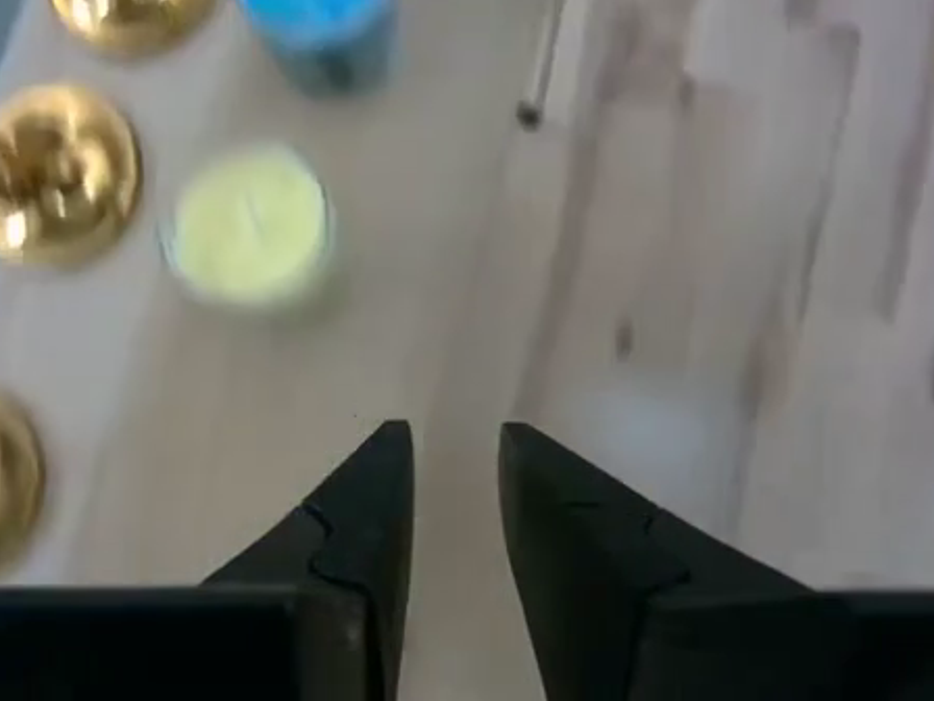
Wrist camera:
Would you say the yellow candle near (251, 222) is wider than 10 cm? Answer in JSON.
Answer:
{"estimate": false}
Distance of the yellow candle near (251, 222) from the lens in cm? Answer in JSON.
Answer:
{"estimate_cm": 20.1}
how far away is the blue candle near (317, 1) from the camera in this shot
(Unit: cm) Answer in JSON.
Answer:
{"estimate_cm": 20.9}
